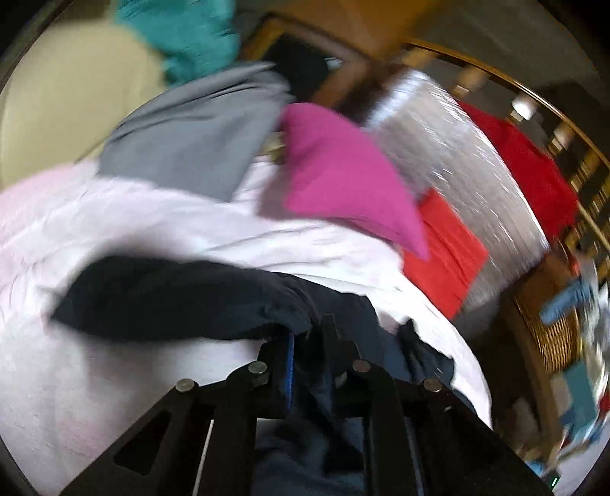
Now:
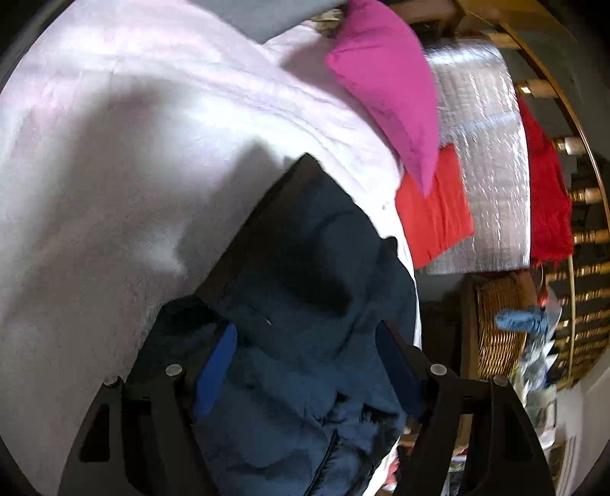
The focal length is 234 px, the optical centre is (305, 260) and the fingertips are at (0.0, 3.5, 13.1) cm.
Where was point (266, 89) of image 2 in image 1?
[255, 251]
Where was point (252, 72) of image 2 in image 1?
[237, 241]
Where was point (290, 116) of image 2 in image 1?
[282, 265]
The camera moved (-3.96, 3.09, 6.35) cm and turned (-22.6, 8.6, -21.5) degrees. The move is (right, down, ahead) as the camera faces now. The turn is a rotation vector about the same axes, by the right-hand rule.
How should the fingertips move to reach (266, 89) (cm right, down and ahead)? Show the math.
Match in image 1: (255, 251)
Lens distortion: too large to triangulate
Depth: about 21.2 cm
Right of the camera: about -4.4 cm
Down from the camera: about -19.4 cm
Offset = (right, down, depth) - fingertips = (-4.4, -19.4, 21.2) - (0.0, 3.5, 13.1) = (-4.4, -22.9, 8.1) cm
If I closed now, would that point be between the fingertips? no
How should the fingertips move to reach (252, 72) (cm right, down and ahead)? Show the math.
Match in image 1: (237, 241)
Lens distortion: too large to triangulate
Depth: about 19.7 cm
Right of the camera: about -6.1 cm
Down from the camera: about -21.3 cm
Offset = (right, down, depth) - fingertips = (-6.1, -21.3, 19.7) - (0.0, 3.5, 13.1) = (-6.1, -24.8, 6.6) cm
If I closed now, would that point be between the fingertips? no
